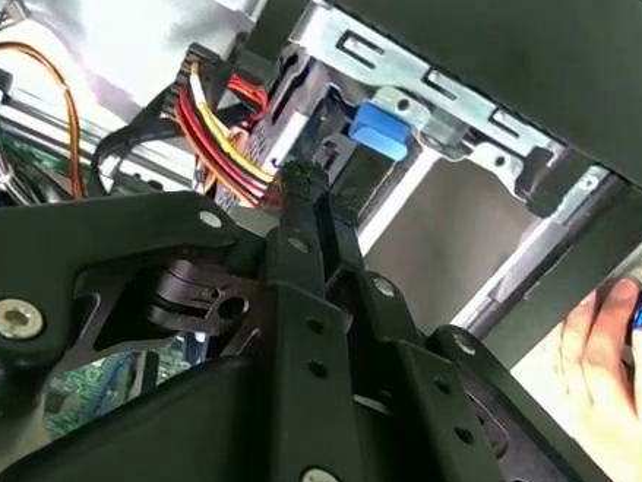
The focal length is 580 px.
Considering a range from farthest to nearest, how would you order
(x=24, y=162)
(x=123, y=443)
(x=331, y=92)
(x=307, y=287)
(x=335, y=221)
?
1. (x=24, y=162)
2. (x=331, y=92)
3. (x=335, y=221)
4. (x=307, y=287)
5. (x=123, y=443)

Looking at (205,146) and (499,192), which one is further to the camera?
(499,192)

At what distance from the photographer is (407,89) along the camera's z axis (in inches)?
5.99

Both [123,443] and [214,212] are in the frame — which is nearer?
[123,443]

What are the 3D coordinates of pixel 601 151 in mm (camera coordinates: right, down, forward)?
(75, -24, 163)

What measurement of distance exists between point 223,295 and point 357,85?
82mm

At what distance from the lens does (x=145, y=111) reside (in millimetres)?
260

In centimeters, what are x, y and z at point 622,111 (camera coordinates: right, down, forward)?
(7.7, -3.3, 15.8)

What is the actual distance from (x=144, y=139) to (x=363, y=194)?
12.6cm

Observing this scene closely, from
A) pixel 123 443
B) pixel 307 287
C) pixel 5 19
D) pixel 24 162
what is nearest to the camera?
pixel 123 443

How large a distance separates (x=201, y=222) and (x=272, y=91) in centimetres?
12.7

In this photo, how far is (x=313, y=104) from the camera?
6.90 inches

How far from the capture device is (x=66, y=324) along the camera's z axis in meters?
0.070

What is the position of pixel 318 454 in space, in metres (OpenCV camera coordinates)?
(0.000, 0.025, 0.068)

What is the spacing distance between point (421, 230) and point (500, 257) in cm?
6.7

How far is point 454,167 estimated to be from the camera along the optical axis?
277 mm

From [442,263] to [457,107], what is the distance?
0.108 metres

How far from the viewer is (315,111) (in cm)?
17.5

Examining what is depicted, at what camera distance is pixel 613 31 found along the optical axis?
0.146 m

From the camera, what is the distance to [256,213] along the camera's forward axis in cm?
13.3

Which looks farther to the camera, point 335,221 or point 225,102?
point 225,102

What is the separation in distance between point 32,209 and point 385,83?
0.096m

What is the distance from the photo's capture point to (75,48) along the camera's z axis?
292 mm
